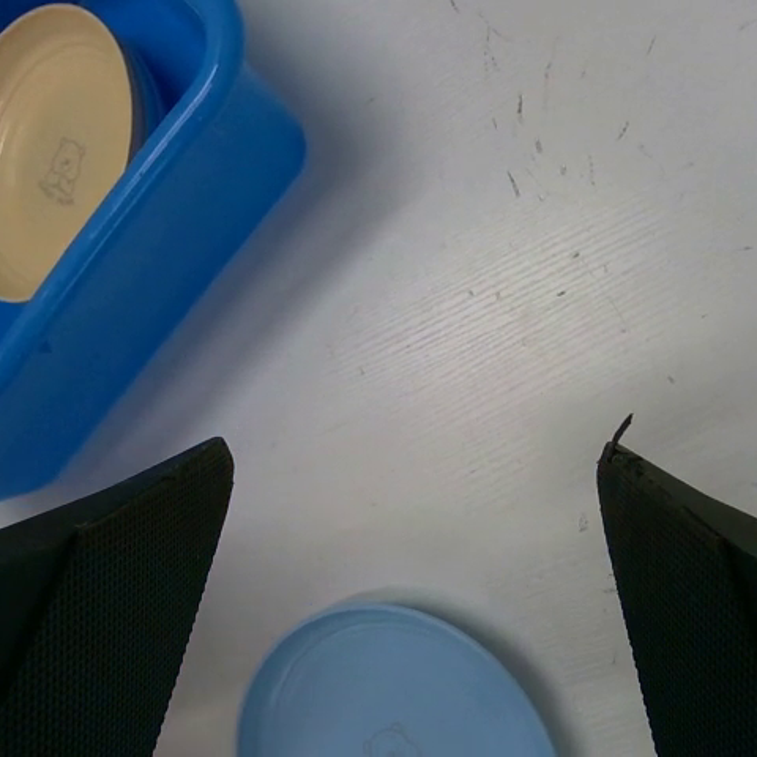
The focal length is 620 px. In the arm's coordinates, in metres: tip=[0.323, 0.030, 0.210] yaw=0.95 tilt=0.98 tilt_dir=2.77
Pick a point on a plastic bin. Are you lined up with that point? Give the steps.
Plastic bin: pixel (30, 374)
Spot straight below the gripper: (556, 437)
Error right in the picture ≈ -0.259 m
Error up in the picture ≈ 0.031 m
Picture right, in the arm's axes = (cos(yaw), sin(yaw)) = (cos(0.95), sin(0.95)) = (0.582, 0.813)
Picture up, in the arm's axes = (-sin(yaw), cos(yaw)) = (-0.813, 0.582)
Move = error right × picture right + error up × picture up = -0.259 × (0.582, 0.813) + 0.031 × (-0.813, 0.582) = (-0.176, -0.193) m
Goal = tip + move = (0.323, 0.030) + (-0.176, -0.193) = (0.147, -0.163) m
Length of the move = √((-0.176)² + (-0.193)²) = 0.261 m
Lined up (within 0.02 m)? 0.261 ≥ 0.02, so no
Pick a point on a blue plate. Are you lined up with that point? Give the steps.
Blue plate: pixel (369, 678)
Spot straight below the gripper: (556, 437)
Error right in the picture ≈ -0.109 m
Error up in the picture ≈ -0.145 m
Picture right, in the arm's axes = (cos(yaw), sin(yaw)) = (cos(0.95), sin(0.95)) = (0.582, 0.813)
Picture up, in the arm's axes = (-sin(yaw), cos(yaw)) = (-0.813, 0.582)
Move = error right × picture right + error up × picture up = -0.109 × (0.582, 0.813) + (-0.145) × (-0.813, 0.582) = (0.054, -0.173) m
Goal = tip + move = (0.323, 0.030) + (0.054, -0.173) = (0.377, -0.143) m
Length of the move = √(0.054² + (-0.173)²) = 0.181 m
Lined up (within 0.02 m)? 0.181 ≥ 0.02, so no
